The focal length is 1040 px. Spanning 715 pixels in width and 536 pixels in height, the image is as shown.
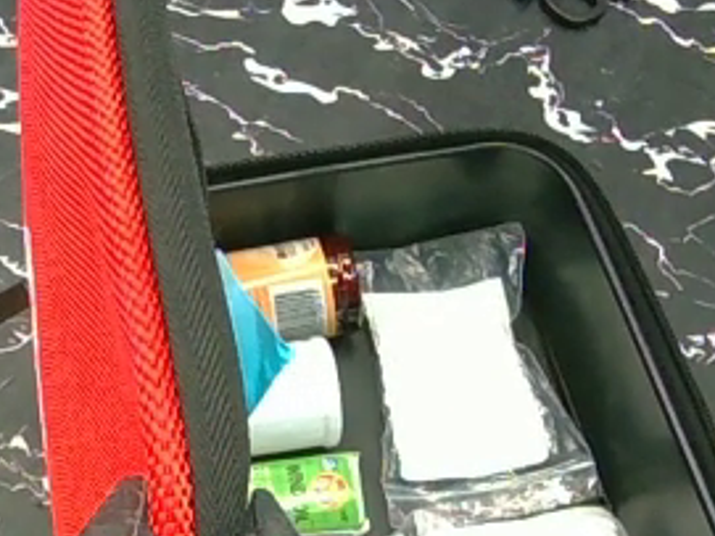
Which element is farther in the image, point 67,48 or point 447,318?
point 447,318

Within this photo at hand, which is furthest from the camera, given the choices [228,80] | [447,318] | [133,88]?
[228,80]

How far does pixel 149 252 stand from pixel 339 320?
0.315 m

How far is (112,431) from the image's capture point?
12.8 centimetres

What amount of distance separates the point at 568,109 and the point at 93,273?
1.505ft

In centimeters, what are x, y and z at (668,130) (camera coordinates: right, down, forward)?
(15.7, -6.9, 56.6)

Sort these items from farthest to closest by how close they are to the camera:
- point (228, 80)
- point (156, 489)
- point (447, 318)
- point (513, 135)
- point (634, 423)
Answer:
point (228, 80)
point (447, 318)
point (513, 135)
point (634, 423)
point (156, 489)

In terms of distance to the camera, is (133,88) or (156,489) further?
(133,88)

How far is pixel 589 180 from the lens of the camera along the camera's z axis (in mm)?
428

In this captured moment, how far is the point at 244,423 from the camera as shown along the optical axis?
12.4cm

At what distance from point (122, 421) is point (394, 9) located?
0.491 metres

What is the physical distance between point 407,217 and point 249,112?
0.399 feet

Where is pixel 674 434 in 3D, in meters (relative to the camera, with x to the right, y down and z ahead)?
(0.113, 0.061, 0.387)

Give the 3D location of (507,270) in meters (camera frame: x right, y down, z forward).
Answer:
(0.065, 0.002, 0.470)

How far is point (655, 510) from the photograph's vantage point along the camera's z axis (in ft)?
1.298

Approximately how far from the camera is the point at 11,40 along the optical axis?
21.45 inches

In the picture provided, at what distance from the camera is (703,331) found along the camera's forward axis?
19.99 inches

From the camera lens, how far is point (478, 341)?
463 mm

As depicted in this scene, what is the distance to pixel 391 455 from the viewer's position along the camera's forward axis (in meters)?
0.437

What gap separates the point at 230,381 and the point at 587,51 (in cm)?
49.8

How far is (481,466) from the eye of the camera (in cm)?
43.6

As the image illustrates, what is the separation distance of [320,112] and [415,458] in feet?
0.648

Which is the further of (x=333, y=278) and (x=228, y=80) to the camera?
(x=228, y=80)
